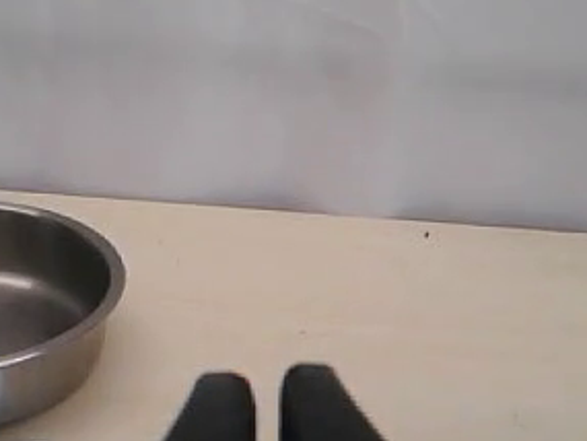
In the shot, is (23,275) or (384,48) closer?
(23,275)

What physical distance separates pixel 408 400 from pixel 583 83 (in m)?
0.28

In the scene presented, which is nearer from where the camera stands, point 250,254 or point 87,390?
point 87,390

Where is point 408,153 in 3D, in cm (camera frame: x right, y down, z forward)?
(8.0, -4.7, 71.7)

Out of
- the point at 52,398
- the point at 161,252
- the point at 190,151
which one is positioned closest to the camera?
the point at 52,398

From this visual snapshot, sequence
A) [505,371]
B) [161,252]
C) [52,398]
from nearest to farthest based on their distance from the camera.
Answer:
[52,398]
[505,371]
[161,252]

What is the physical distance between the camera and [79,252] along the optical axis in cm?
55.3

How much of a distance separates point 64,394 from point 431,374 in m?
0.20

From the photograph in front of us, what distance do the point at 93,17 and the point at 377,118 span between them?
204mm

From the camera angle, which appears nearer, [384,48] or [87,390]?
[87,390]

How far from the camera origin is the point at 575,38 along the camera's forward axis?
68.1 cm

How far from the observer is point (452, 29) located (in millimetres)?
676

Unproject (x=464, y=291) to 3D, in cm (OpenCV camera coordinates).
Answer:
(10.7, 4.4, 64.6)

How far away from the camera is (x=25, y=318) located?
21.61 inches

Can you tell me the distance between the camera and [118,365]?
1.726 feet

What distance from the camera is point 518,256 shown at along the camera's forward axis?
0.70m

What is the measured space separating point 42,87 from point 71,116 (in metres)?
0.03

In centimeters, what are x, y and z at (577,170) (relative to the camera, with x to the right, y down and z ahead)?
(19.8, -3.5, 72.6)

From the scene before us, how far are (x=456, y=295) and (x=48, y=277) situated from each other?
9.85 inches

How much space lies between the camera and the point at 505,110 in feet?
2.31

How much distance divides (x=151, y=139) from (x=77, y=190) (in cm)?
6.9

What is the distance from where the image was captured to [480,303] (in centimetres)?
63.1

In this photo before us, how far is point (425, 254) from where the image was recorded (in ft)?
2.25
